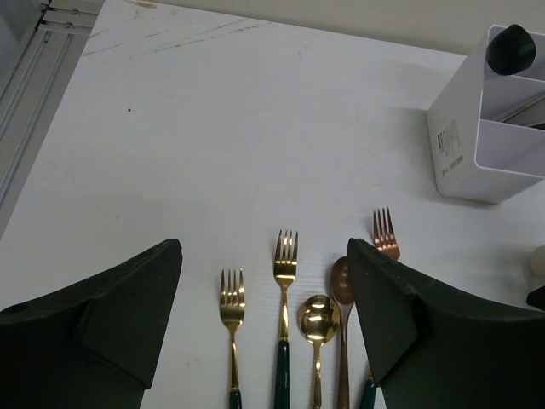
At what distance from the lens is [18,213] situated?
33.6cm

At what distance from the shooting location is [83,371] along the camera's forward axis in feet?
0.24

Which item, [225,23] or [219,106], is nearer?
[219,106]

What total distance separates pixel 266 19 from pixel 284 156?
0.829ft

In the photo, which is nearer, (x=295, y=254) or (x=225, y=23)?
(x=295, y=254)

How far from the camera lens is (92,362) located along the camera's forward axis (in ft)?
0.26

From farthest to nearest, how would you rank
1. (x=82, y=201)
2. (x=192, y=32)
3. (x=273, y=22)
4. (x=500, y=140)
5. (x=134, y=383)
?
1. (x=273, y=22)
2. (x=192, y=32)
3. (x=500, y=140)
4. (x=82, y=201)
5. (x=134, y=383)

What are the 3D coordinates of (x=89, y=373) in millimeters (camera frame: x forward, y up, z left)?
(77, -38, 43)

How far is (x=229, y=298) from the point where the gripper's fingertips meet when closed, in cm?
19.5

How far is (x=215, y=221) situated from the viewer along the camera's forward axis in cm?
36.2

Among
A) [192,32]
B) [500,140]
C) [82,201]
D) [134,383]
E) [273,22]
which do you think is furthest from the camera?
[273,22]

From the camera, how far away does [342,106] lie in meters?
0.46

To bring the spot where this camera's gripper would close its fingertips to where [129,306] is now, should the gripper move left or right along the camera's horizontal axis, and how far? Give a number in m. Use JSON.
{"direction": "left", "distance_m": 0.037}

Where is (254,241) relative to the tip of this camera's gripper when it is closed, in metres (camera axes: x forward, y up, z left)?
(0.210, -0.018, 0.016)

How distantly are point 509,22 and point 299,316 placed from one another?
1.791 feet

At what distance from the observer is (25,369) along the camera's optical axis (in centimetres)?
5.9

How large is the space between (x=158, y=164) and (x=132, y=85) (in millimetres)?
127

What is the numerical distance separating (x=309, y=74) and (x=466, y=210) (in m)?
0.28

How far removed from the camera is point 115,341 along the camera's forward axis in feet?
0.29

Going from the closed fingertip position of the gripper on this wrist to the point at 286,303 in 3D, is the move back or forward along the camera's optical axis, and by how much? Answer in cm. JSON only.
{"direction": "forward", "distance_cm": 18.4}

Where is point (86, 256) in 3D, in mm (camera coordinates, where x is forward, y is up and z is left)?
(328, -46, 187)

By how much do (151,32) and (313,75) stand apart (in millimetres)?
239

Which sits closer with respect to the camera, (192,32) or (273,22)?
(192,32)

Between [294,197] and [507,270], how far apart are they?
265 millimetres

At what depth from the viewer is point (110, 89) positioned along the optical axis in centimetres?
41.8

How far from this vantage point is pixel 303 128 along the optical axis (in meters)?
0.43

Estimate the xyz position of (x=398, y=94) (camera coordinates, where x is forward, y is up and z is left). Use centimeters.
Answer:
(48.6, 16.9, -18.2)
